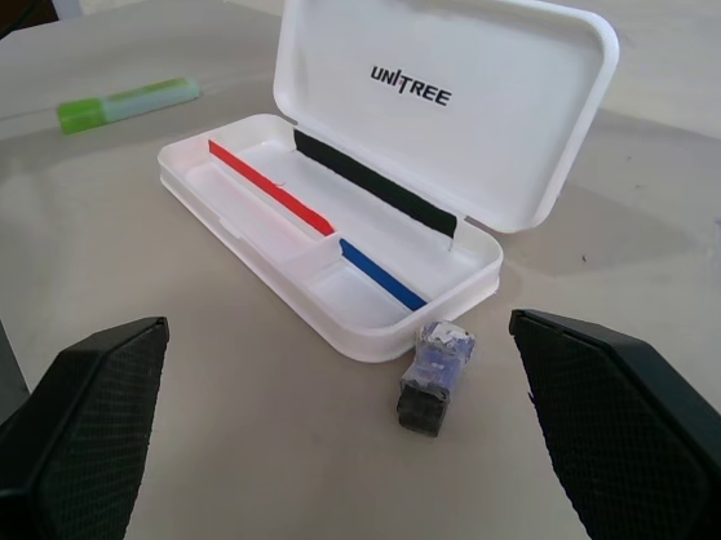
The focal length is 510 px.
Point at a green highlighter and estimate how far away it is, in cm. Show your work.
Location: (83, 114)
Endpoints: (60, 120), (198, 85)
Size in pixels = sqrt((198 - 60)^2 + (120 - 85)^2) = 142 px
Physical size: about 10.8 cm
Distance = focal length * physical size / size in pixels = 510 * 10.8 / 142 = 38.8 cm
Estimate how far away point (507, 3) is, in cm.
19.2
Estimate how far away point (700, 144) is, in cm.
29.4
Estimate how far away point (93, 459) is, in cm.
6.8
